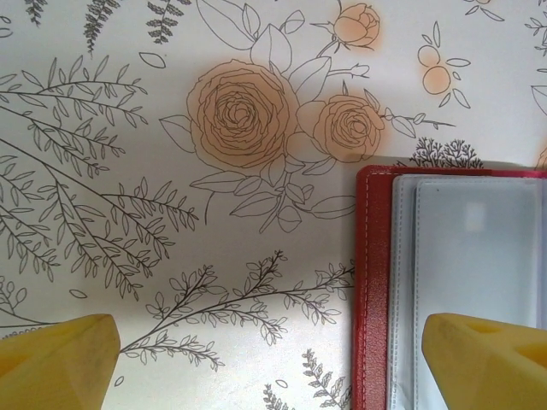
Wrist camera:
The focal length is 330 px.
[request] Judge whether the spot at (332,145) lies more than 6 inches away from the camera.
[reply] No
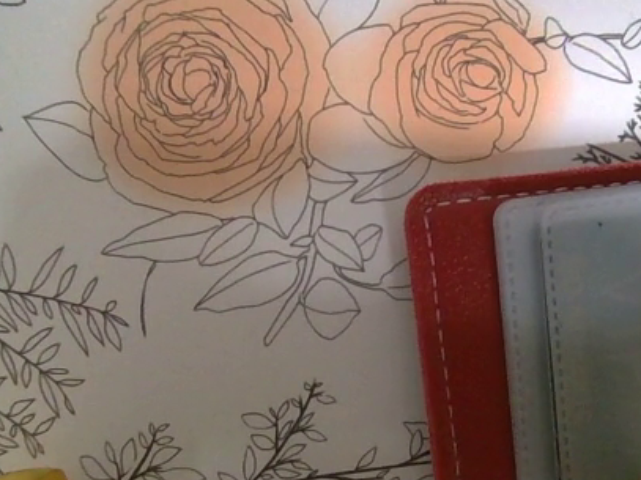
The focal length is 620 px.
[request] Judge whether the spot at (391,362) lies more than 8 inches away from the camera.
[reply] No
